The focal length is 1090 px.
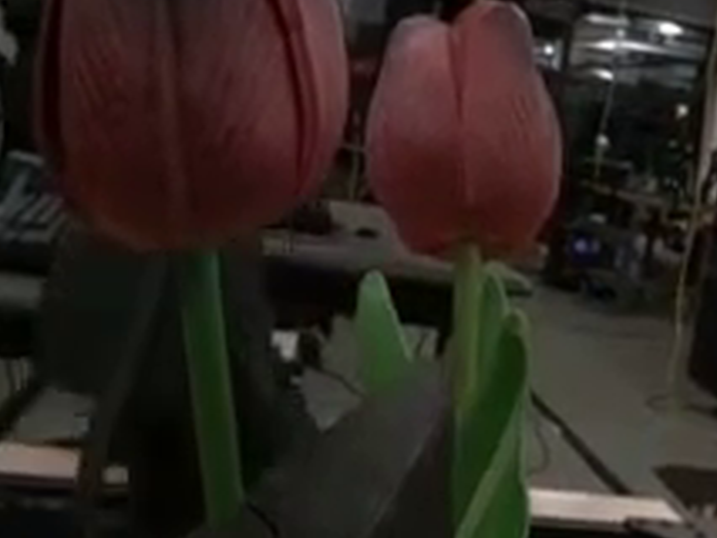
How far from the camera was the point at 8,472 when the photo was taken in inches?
30.14

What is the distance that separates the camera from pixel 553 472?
3496mm

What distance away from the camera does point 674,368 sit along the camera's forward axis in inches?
196.13

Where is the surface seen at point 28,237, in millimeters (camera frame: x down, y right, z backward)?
(-35, -336, -1195)

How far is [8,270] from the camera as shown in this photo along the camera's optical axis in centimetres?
113.8

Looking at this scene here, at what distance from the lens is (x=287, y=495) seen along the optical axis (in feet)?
0.255

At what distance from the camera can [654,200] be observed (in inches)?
220.69

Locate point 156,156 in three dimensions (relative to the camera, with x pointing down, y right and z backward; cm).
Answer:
(-1.2, -2.0, -11.5)

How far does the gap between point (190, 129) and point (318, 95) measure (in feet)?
0.047

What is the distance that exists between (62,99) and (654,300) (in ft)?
19.047

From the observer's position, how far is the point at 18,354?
107.6 cm

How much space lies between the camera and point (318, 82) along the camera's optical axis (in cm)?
11.9

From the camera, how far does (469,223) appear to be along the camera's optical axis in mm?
183

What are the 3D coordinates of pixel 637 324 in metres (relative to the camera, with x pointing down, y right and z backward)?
(0.299, 1.503, -5.765)

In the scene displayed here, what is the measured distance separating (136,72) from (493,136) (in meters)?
0.080
